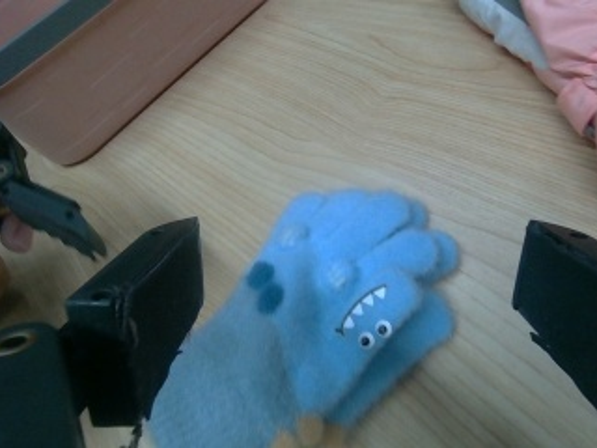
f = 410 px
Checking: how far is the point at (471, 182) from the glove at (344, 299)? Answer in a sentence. The distance is about 8.3cm.
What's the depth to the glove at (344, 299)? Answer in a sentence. The glove at (344, 299) sits about 16.4cm away.
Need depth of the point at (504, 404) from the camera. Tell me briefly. Somewhere near 13.3cm.
